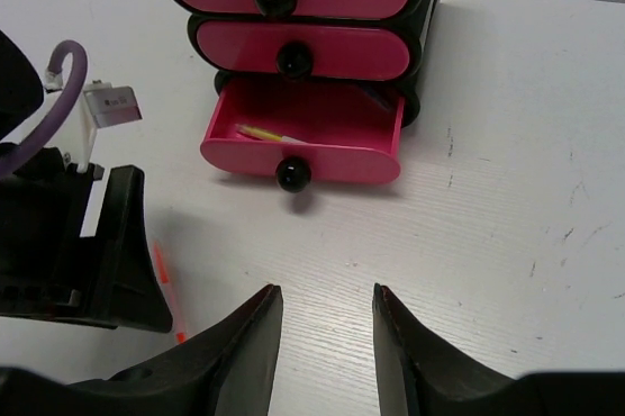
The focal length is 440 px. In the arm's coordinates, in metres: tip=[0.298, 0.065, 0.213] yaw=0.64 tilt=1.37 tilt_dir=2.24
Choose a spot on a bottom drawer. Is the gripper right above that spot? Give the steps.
Bottom drawer: at (341, 127)
Spot straight below the gripper: (371, 393)
Offset right in the image ≈ -0.023 m
Offset up in the image ≈ 0.243 m
Image right, in the arm's axes = (cos(yaw), sin(yaw)) = (cos(0.64), sin(0.64)) = (0.802, 0.597)
Image up, in the arm's axes = (-sin(yaw), cos(yaw)) = (-0.597, 0.802)
Move = offset right * image right + offset up * image up = -0.023 * (0.802, 0.597) + 0.243 * (-0.597, 0.802) = (-0.164, 0.181) m
New position = tip + move = (0.298, 0.065) + (-0.164, 0.181) = (0.134, 0.246) m
Length of the move = sqrt((-0.164)^2 + 0.181^2) = 0.244 m
Lined up (within 0.02 m)? 0.244 >= 0.02, so no
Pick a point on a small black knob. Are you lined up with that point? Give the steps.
Small black knob: at (296, 61)
Spot straight below the gripper: (371, 393)
Offset right in the image ≈ -0.046 m
Offset up in the image ≈ 0.235 m
Image right, in the arm's axes = (cos(yaw), sin(yaw)) = (cos(0.64), sin(0.64)) = (0.802, 0.597)
Image up, in the arm's axes = (-sin(yaw), cos(yaw)) = (-0.597, 0.802)
Move = offset right * image right + offset up * image up = -0.046 * (0.802, 0.597) + 0.235 * (-0.597, 0.802) = (-0.177, 0.161) m
New position = tip + move = (0.298, 0.065) + (-0.177, 0.161) = (0.121, 0.226) m
Length of the move = sqrt((-0.177)^2 + 0.161^2) = 0.239 m
Lined up (within 0.02 m)? 0.239 >= 0.02, so no
